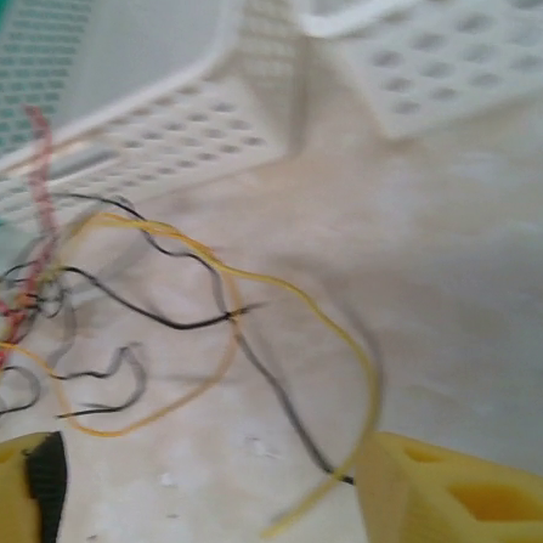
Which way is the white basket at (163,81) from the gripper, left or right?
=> left
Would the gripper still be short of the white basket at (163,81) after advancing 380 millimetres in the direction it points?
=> no
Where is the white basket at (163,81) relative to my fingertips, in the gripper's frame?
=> left: 19 millimetres, then up: 58 millimetres, then forward: 156 millimetres
